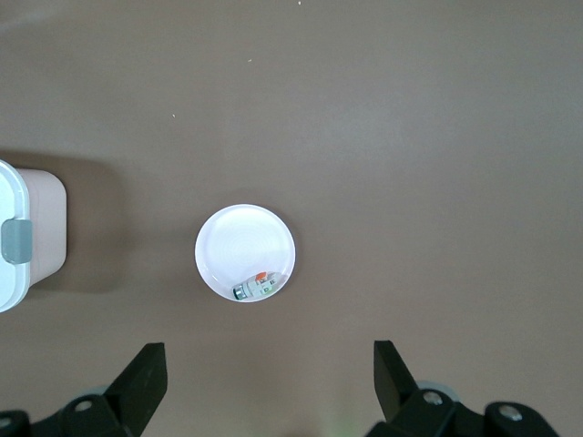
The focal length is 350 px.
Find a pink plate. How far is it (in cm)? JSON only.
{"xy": [245, 253], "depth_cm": 65.9}
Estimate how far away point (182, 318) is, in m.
0.687
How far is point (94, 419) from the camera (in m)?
0.098
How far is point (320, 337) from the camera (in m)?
0.688
